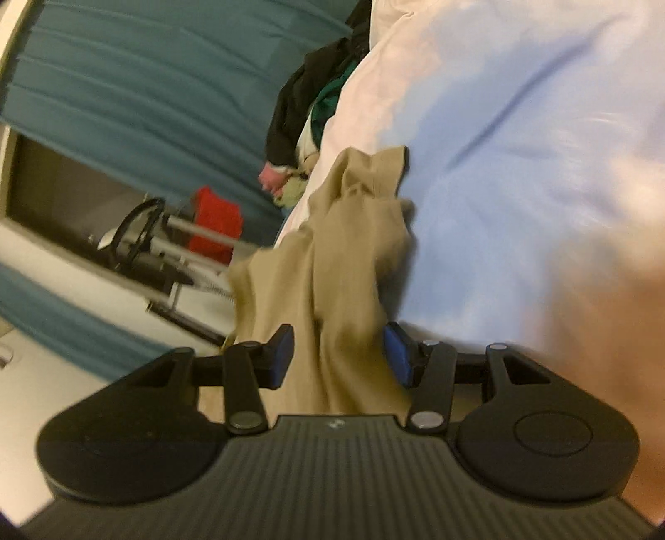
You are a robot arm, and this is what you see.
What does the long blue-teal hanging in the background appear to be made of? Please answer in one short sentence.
It appears to be made of woven fabric.

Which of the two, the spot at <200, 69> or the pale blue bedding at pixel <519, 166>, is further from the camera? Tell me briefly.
The spot at <200, 69>, by depth.

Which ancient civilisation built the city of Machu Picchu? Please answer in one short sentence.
Machu Picchu was built by the Inca civilisation.

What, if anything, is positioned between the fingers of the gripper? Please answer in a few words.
A tan or khaki cloth

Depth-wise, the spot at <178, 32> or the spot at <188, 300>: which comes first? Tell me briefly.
I'd say the spot at <178, 32>.

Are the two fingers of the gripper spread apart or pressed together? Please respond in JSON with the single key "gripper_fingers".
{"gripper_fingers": "spread apart"}

